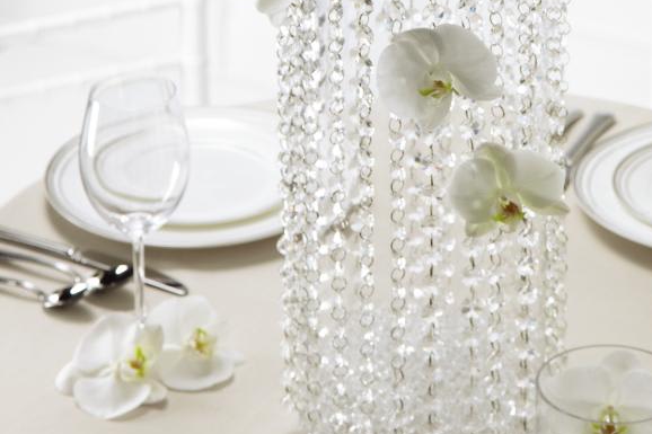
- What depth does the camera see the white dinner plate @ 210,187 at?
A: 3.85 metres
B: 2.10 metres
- B
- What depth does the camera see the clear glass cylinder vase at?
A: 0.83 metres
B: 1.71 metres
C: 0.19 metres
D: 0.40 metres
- B
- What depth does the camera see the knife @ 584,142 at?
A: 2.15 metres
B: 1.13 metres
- A
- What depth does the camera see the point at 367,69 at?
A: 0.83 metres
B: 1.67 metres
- B
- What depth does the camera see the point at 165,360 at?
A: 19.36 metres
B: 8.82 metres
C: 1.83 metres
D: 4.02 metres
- C
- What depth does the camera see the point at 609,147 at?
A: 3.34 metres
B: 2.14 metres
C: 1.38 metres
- B
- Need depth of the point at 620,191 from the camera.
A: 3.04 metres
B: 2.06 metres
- B
